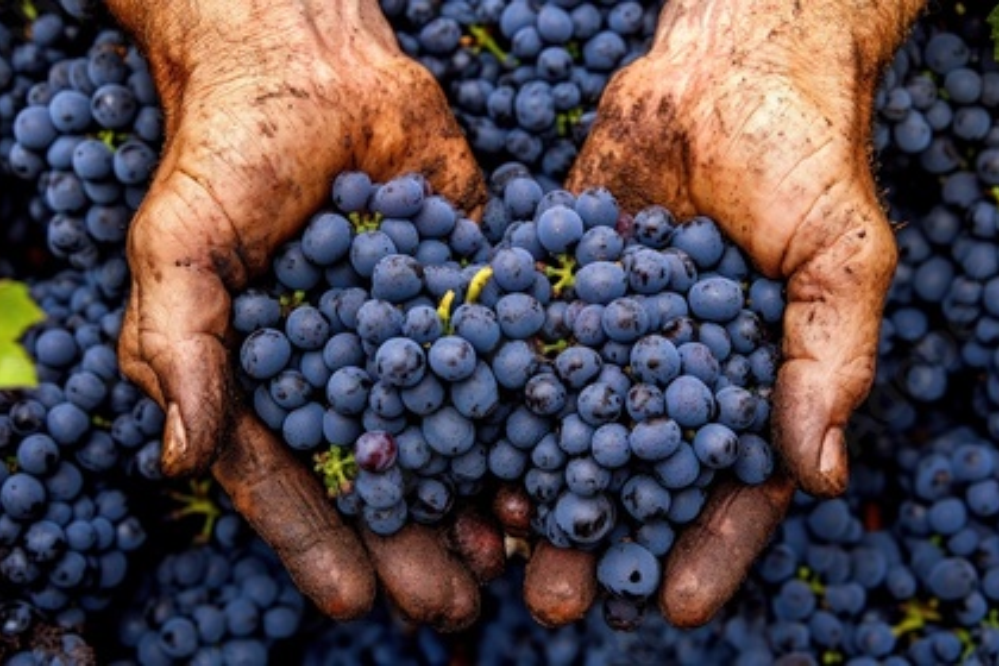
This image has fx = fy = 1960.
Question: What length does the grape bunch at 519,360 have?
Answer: I'd say 6.7 inches.

